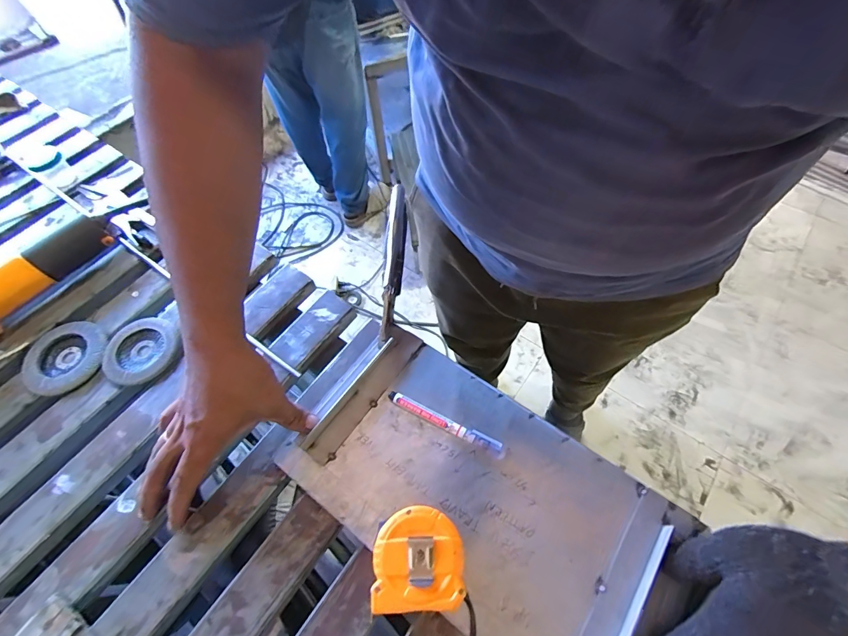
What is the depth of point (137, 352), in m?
0.47
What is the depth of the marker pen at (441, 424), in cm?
41.6
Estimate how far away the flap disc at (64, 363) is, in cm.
47.7
